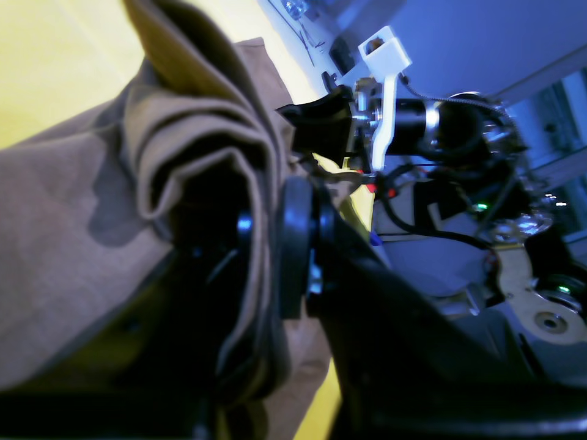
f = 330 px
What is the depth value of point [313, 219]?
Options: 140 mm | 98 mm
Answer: 98 mm
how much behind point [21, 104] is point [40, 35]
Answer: 23 mm
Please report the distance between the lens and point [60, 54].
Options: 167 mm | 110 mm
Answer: 167 mm
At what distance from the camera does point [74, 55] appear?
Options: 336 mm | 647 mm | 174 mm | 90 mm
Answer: 174 mm
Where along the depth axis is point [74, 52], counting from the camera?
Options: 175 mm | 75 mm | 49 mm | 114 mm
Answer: 175 mm
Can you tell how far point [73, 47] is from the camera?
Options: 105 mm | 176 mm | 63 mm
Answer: 176 mm
